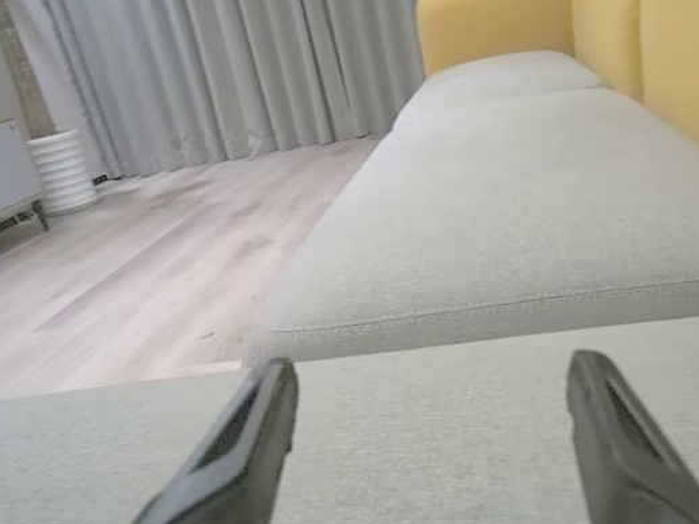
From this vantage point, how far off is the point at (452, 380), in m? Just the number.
0.371

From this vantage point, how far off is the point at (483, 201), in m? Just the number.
0.728

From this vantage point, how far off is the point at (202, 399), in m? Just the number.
0.425

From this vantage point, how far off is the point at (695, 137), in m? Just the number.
1.026

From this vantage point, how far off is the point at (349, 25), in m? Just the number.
3.577

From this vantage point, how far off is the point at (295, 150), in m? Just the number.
3.757

